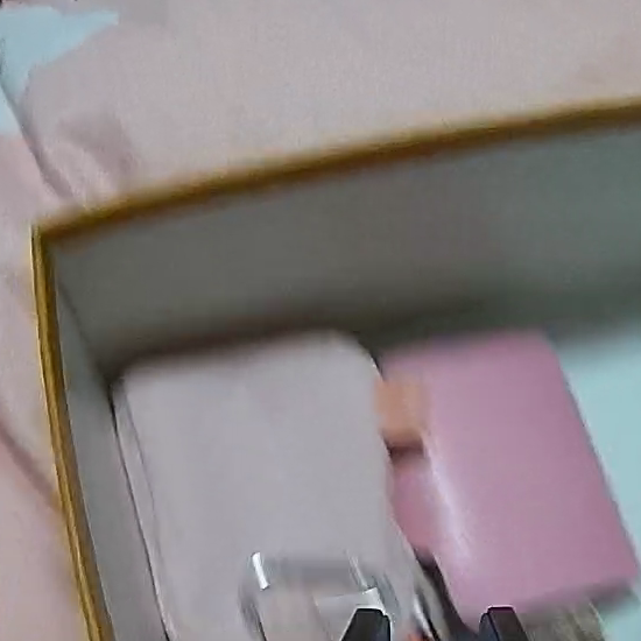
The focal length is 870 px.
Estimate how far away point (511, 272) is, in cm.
30.8
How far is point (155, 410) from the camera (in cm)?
25.8
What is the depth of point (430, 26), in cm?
35.7
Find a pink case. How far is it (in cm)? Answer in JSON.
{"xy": [500, 498], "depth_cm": 28.9}
